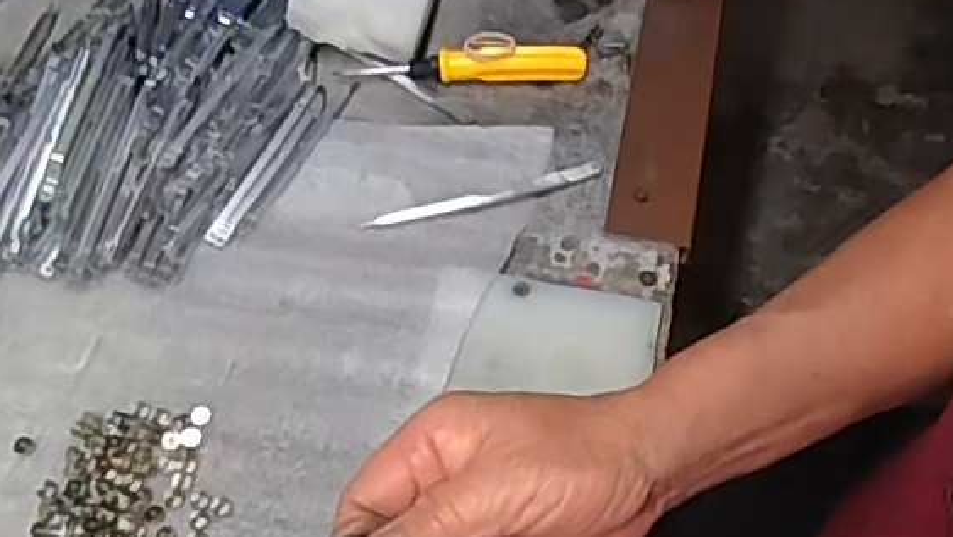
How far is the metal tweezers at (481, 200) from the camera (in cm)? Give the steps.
Edges: (364, 230), (601, 170)
Physical size across the view ≈ 11.0 cm
Size in pixels = √((601 - 364)² + (230 - 170)²) = 244 px
Focal length ≈ 990 px
Distance from the camera = focal length × physical size / size in pixels = 990 × 11.0 / 244 = 44.6 cm
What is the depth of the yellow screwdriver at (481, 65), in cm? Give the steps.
Edges: (346, 71), (587, 70)
Physical size across the view ≈ 11.6 cm
Size in pixels = √((587 - 346)² + (71 - 70)²) = 241 px
Distance from the camera = focal length × physical size / size in pixels = 990 × 11.6 / 241 = 47.7 cm
